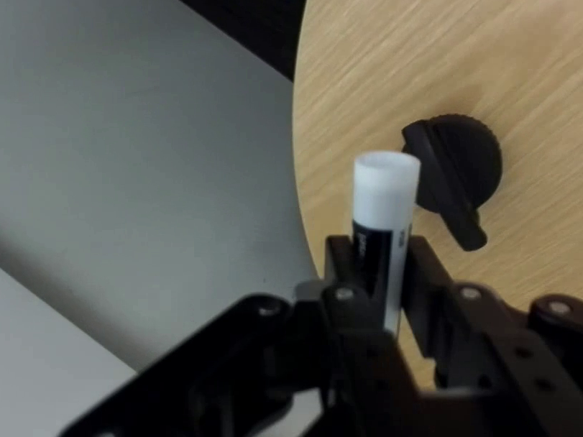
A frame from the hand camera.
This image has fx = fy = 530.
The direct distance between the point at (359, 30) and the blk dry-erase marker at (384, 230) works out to 25.3 cm.
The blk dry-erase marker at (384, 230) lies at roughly 15.1 cm from the camera.
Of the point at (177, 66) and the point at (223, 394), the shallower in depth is the point at (223, 394).
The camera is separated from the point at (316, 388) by 12.6 cm.
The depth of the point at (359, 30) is 36.4 cm.
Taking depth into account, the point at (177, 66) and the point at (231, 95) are 9.5 cm apart.
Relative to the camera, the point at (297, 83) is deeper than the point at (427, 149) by 6.6 cm.
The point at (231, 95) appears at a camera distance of 86.2 cm.
